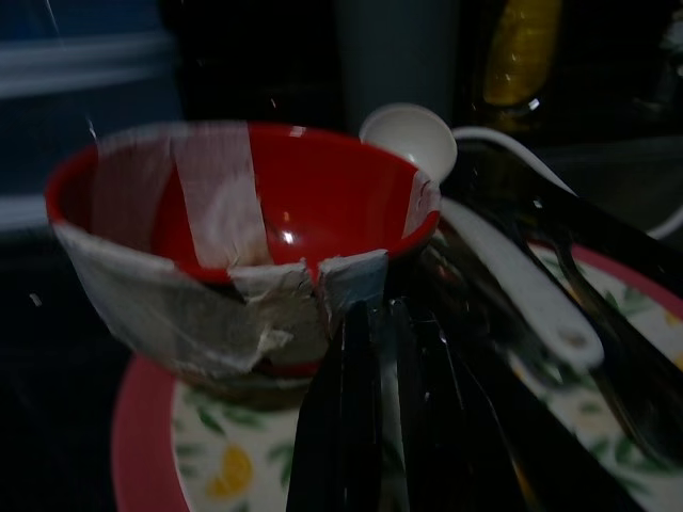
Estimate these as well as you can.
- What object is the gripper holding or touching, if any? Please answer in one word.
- Bowl
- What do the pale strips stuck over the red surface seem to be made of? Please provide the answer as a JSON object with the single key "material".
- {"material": "tape"}
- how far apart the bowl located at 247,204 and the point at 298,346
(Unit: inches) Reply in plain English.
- The direct distance between the bowl located at 247,204 and the point at 298,346 works out to 3.9 inches.
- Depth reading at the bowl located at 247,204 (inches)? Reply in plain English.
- The estimated depth of the bowl located at 247,204 from the camera is 7.7 inches.
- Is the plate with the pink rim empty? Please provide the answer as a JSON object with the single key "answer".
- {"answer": "no"}
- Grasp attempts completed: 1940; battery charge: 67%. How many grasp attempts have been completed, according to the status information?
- A total of 1940 grasp attempts have been completed.
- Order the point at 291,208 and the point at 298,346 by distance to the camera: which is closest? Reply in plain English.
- Looking at the point at 291,208 and the point at 298,346, what sits nearer the lens is the point at 298,346.
